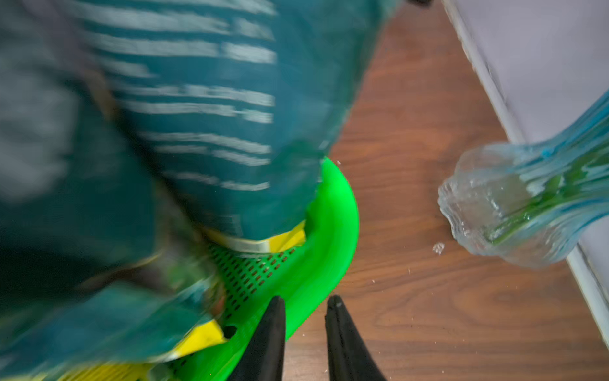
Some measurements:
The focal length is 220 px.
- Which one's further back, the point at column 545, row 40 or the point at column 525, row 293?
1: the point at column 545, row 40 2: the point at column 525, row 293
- 1
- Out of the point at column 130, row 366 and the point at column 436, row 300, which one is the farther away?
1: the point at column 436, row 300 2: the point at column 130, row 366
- 1
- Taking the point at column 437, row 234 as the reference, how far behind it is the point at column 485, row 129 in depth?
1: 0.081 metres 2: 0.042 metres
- 2
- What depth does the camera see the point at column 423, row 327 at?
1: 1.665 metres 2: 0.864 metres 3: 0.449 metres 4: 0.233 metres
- 4
